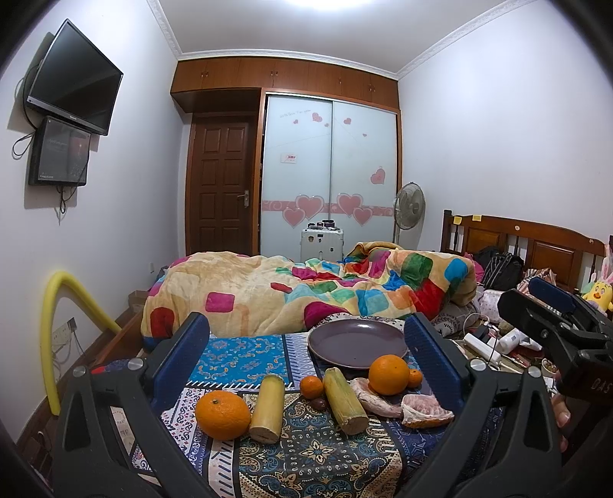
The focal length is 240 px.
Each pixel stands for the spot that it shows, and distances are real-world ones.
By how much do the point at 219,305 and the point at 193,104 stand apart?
263.5 cm

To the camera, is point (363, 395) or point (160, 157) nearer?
point (363, 395)

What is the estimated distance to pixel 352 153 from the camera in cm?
229.2

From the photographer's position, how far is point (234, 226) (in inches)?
109.36

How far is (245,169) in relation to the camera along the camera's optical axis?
8.845 feet

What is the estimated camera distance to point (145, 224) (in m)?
1.76

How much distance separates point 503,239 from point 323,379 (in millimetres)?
1514

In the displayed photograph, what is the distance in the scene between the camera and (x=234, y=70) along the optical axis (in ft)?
6.19

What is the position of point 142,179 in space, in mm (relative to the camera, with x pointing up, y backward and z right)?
(582, -1618, -1430)

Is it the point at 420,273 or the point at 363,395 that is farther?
the point at 420,273

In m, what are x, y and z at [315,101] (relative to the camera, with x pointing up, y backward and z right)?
(1.525, -2.140, 0.087)

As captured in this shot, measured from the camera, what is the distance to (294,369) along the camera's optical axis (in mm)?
365

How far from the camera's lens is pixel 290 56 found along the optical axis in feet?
6.34

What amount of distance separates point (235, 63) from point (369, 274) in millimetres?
2466

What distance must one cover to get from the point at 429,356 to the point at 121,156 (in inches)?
75.96

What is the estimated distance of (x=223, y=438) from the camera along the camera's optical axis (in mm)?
188

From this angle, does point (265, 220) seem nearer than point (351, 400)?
No
